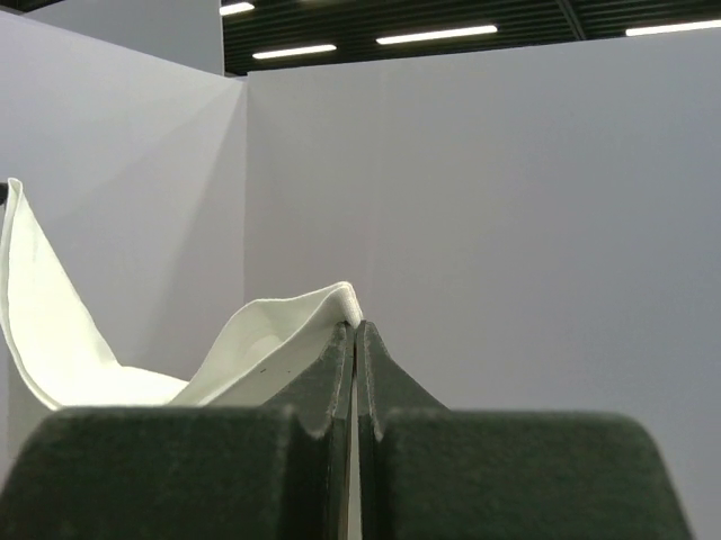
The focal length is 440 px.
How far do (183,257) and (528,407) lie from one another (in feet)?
2.648

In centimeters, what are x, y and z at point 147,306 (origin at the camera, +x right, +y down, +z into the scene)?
(-47.3, 7.0, 97.3)

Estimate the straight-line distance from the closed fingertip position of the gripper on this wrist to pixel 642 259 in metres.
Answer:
0.692

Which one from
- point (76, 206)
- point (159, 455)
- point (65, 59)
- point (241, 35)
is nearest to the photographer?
point (159, 455)

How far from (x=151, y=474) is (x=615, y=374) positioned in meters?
0.832

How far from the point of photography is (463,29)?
221.0 centimetres

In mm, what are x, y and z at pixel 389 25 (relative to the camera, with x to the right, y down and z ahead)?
(153, -1353, 2378)

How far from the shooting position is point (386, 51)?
8.208 ft

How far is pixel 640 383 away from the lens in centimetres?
70.6

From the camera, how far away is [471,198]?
0.826m

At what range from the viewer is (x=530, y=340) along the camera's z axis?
796 millimetres

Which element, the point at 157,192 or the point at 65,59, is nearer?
the point at 65,59

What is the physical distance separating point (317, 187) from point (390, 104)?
249 millimetres

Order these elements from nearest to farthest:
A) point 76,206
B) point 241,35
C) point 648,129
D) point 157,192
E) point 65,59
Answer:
1. point 648,129
2. point 65,59
3. point 76,206
4. point 157,192
5. point 241,35

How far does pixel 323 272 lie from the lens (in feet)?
3.422

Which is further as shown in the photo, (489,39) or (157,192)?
(489,39)

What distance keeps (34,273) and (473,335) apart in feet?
2.319

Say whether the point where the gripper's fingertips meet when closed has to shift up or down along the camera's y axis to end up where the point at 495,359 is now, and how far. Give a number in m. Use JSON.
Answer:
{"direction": "down", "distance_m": 0.141}

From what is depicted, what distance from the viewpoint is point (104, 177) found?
33.34 inches

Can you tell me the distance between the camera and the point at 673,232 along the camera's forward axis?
2.151ft

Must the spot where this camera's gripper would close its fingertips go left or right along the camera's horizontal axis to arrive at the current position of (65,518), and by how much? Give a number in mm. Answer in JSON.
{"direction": "left", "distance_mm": 18}

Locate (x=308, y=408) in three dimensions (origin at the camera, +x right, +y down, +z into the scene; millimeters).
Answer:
(-9, 23, 77)

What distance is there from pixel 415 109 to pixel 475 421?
90.2 cm

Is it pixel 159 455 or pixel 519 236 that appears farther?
pixel 519 236

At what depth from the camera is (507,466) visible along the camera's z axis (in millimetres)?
31

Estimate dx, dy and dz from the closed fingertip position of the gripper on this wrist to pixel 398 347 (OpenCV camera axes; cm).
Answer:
(8.2, 13.6, 80.6)

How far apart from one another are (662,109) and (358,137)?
21.30 inches
